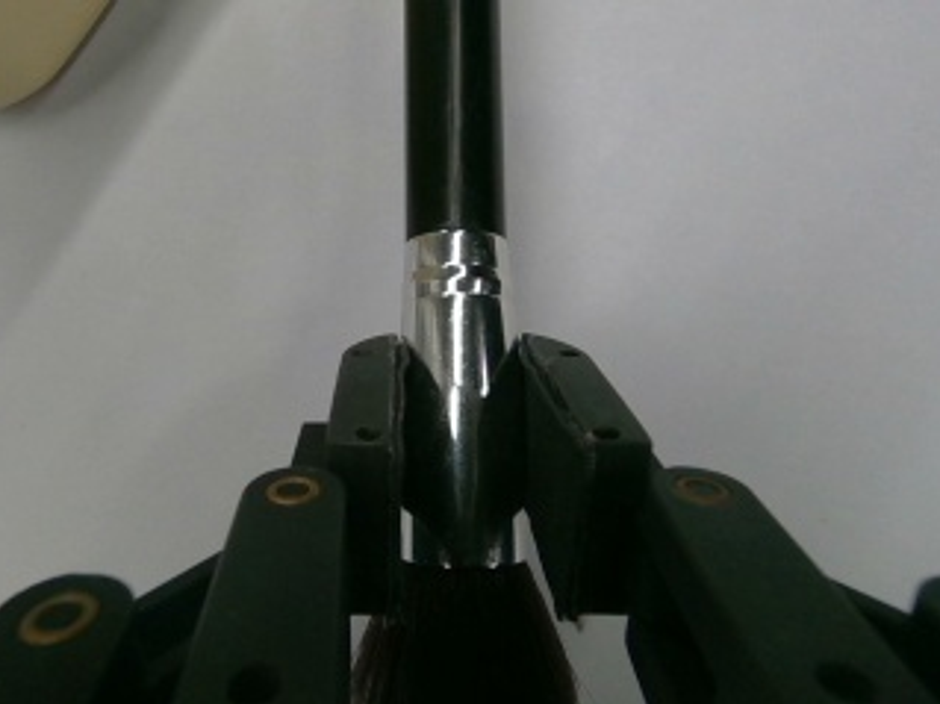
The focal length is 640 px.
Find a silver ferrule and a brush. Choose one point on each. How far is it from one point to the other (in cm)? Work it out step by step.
Silver ferrule: at (458, 313), depth ~ 8.6 cm
Brush: at (461, 646), depth ~ 7.8 cm
Offset across the image ~ 4.1 cm
Depth offset = 8.6 - 7.8 = 0.8 cm
Straight-line distance = sqrt(offset across the image**2 + depth offset**2) = sqrt(4.1**2 + 0.8**2) = 4.2 cm
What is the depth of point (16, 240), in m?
0.153
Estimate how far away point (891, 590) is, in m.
0.122
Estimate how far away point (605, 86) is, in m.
0.141
